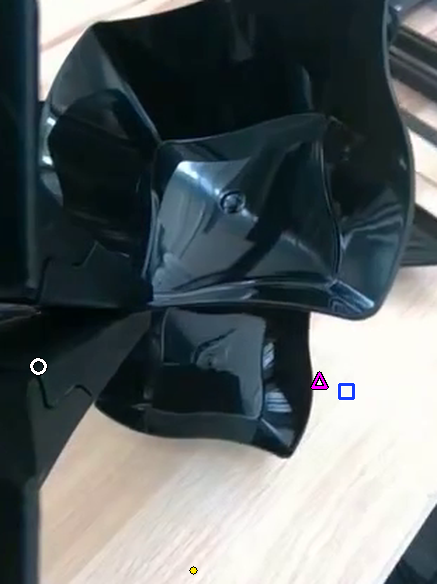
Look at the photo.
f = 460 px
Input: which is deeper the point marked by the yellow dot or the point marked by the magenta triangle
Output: The point marked by the magenta triangle
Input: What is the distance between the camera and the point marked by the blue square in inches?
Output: 9.9 inches
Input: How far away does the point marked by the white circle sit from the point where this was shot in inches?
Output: 2.5 inches
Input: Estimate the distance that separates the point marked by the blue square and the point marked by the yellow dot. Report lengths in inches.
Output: 4.5 inches
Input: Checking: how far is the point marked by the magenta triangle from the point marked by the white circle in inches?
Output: 8.2 inches
